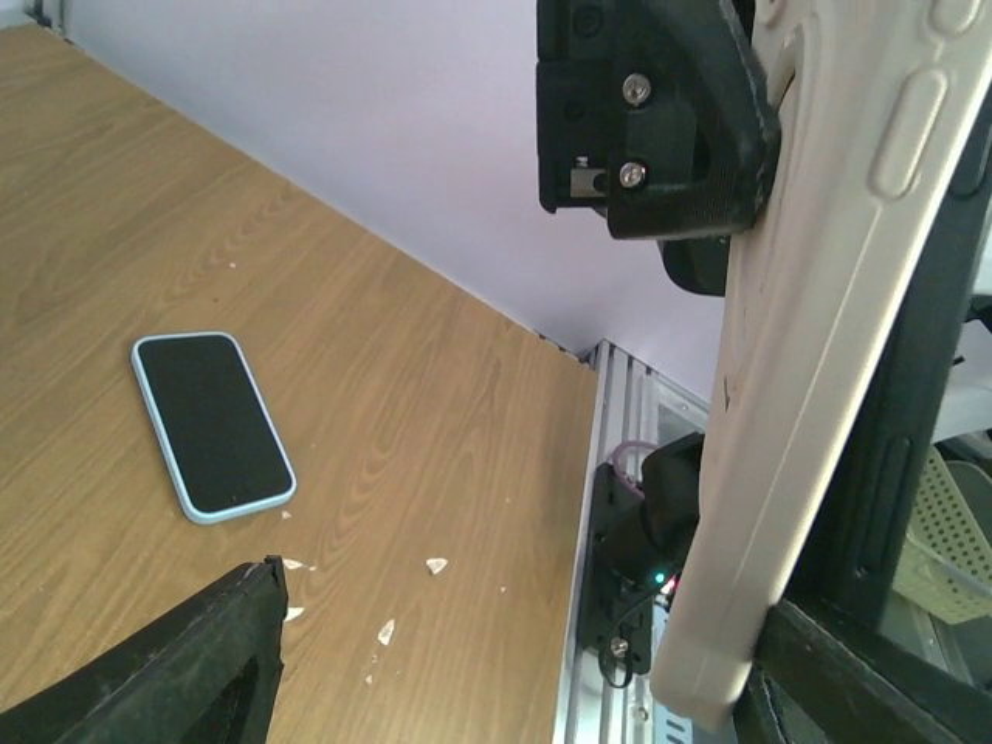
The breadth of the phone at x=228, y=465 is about 7.6 centimeters.
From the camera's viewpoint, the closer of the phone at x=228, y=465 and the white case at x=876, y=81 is the white case.
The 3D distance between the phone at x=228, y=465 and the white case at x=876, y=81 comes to 42.6 centimeters.
